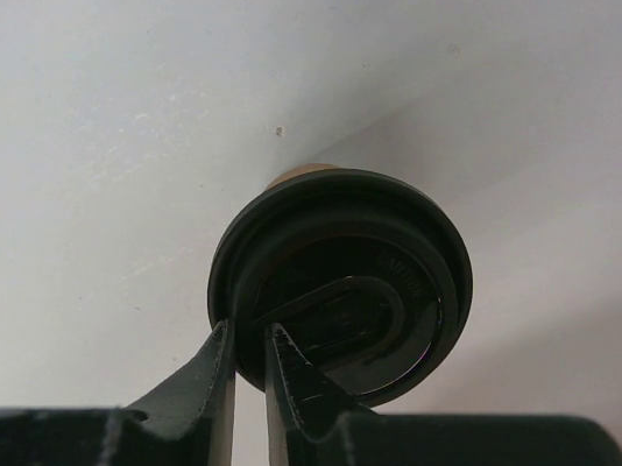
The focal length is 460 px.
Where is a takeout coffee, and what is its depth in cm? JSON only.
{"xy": [343, 228], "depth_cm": 13.0}
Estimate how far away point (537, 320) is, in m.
0.258
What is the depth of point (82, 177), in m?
0.231
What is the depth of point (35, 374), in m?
0.282
